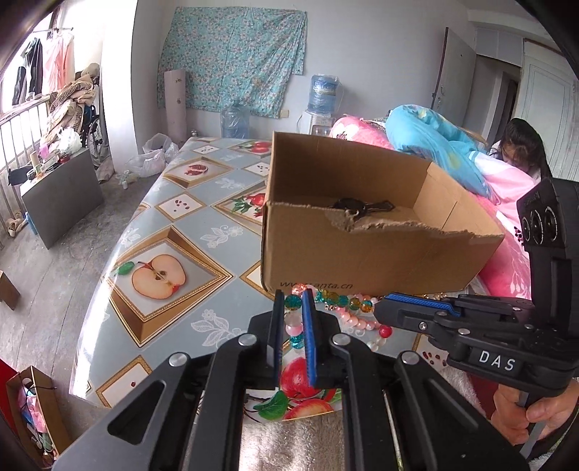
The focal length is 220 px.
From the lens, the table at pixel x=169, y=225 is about 294 mm away.
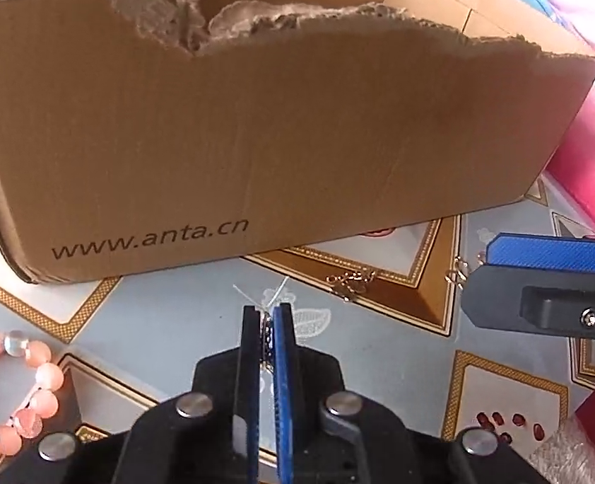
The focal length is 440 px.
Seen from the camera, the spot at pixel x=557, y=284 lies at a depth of 107 mm.
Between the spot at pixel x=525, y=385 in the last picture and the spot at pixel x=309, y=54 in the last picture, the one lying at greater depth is the spot at pixel x=525, y=385 in the last picture.
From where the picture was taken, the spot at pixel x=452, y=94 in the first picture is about 1691 mm away.
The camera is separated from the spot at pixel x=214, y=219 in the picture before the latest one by 320 mm.
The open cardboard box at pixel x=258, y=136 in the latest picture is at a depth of 138 mm.
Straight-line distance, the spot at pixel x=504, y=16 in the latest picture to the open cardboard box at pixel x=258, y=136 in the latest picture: 223 mm.
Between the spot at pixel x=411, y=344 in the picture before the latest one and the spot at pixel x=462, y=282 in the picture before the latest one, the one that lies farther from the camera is the spot at pixel x=462, y=282 in the picture before the latest one.
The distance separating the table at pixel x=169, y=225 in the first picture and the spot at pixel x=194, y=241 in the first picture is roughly 57 mm.
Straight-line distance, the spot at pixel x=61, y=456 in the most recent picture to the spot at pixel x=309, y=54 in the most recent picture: 119 mm.
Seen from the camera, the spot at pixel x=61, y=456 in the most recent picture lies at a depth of 61 mm.
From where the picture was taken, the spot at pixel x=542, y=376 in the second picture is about 177 mm away.
